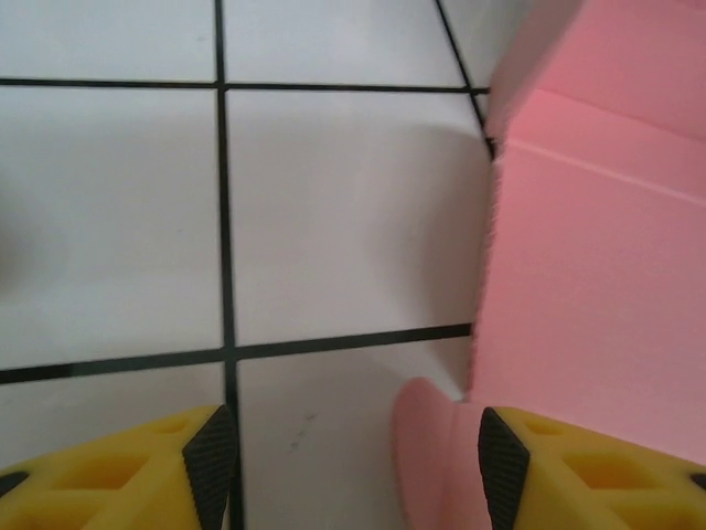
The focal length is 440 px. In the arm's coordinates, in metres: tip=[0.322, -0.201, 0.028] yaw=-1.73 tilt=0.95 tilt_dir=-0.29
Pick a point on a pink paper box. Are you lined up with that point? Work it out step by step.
Pink paper box: pixel (591, 326)
Where the gripper would land if lowered straight down: (340, 438)
Error right in the picture ≈ 0.081 m
Error up in the picture ≈ 0.035 m
Picture right, in the arm's axes = (cos(yaw), sin(yaw)) = (cos(-1.73), sin(-1.73)) = (-0.159, -0.987)
Picture up, in the arm's axes = (-sin(yaw), cos(yaw)) = (0.987, -0.159)
Move = error right * picture right + error up * picture up = 0.081 * (-0.159, -0.987) + 0.035 * (0.987, -0.159) = (0.022, -0.086) m
Target = tip + move = (0.322, -0.201) + (0.022, -0.086) = (0.344, -0.287) m
Distance to move = sqrt(0.022^2 + (-0.086)^2) = 0.089 m
Lined up (within 0.02 m)? 0.089 >= 0.02, so no
